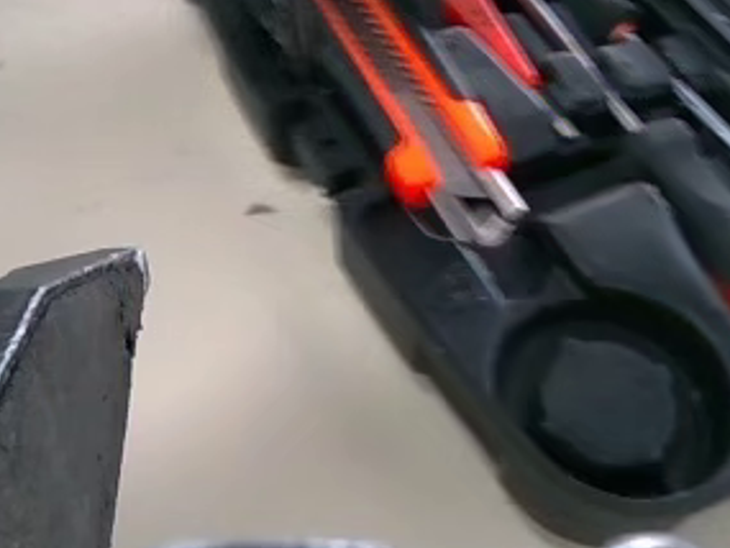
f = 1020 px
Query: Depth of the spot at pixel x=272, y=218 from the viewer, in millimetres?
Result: 270 millimetres.
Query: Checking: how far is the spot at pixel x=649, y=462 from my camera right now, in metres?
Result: Maybe 0.228 metres.
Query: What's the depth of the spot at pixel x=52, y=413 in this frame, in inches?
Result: The spot at pixel x=52, y=413 sits about 3.0 inches away.
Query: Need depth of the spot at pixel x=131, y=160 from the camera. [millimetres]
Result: Around 280 millimetres.
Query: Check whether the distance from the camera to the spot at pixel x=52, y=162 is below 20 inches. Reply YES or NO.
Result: YES.
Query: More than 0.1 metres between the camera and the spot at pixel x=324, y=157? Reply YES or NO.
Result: YES.
